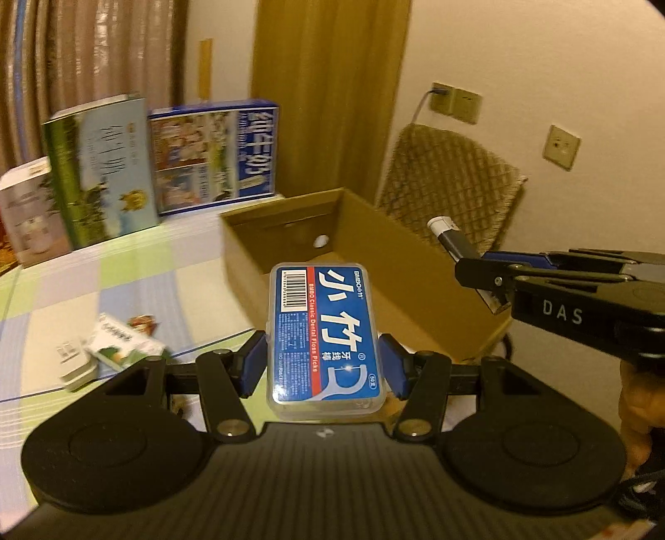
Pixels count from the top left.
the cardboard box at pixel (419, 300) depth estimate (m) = 0.42
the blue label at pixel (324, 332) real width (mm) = 45
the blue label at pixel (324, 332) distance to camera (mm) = 140
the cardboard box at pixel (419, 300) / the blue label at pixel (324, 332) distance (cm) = 32
